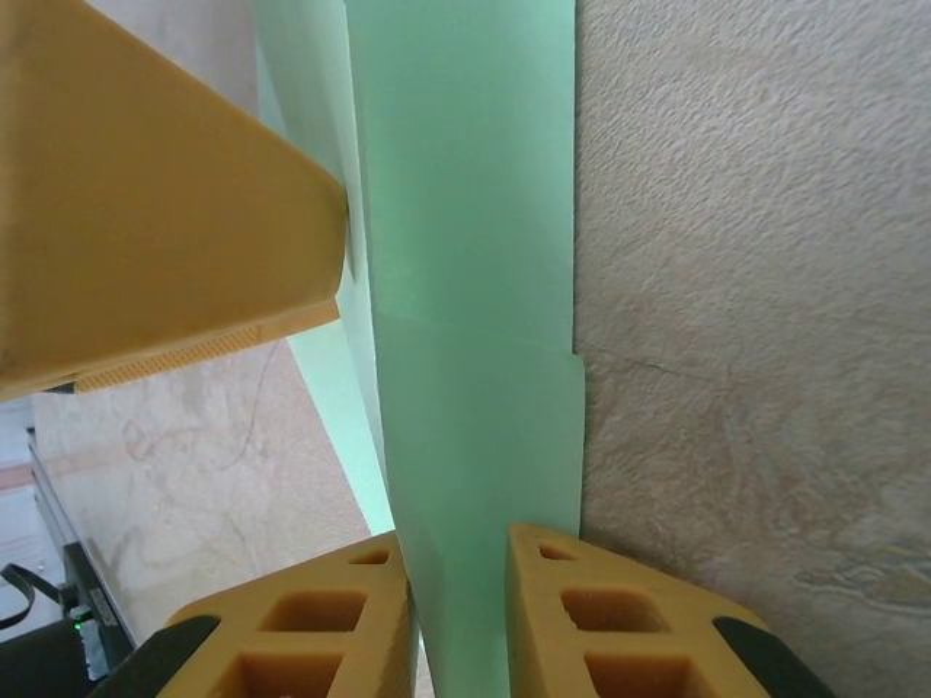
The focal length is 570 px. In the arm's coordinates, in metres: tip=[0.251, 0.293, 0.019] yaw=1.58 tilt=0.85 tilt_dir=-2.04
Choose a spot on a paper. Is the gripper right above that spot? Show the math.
Paper: pixel (463, 83)
Going straight down, the gripper lands at: (466, 552)
Error right in the picture ≈ 0.003 m
Error up in the picture ≈ 0.072 m
Picture right, in the arm's axes = (cos(yaw), sin(yaw)) = (cos(1.58), sin(1.58)) = (-0.009, 1.000)
Picture up, in the arm's axes = (-sin(yaw), cos(yaw)) = (-1.000, -0.009)
Move = error right · picture right + error up · picture up = 0.003 · (-0.009, 1.000) + 0.072 · (-1.000, -0.009) = (-0.072, 0.002) m
Goal = tip + move = (0.251, 0.293) + (-0.072, 0.002) = (0.179, 0.295) m
Distance to move = √((-0.072)² + 0.002²) = 0.072 m
Lined up (within 0.02 m)? 0.072 ≥ 0.02, so no
